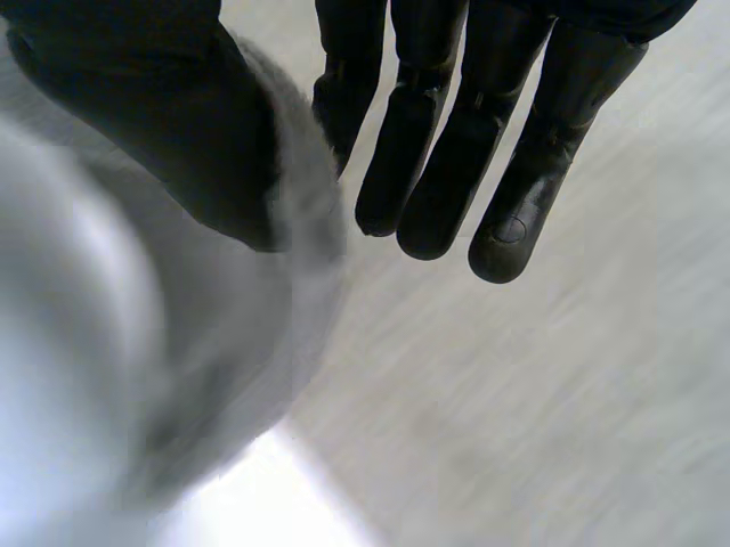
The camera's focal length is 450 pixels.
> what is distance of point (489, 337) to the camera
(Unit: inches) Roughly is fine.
Close to 20 in.
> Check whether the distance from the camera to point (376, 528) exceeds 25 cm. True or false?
true
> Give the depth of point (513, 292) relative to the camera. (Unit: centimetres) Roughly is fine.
Maybe 52 cm.
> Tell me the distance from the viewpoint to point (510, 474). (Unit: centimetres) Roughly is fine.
Estimated at 50 cm.
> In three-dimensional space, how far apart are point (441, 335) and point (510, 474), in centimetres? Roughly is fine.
Just about 17 cm.
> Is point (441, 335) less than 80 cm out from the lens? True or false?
true
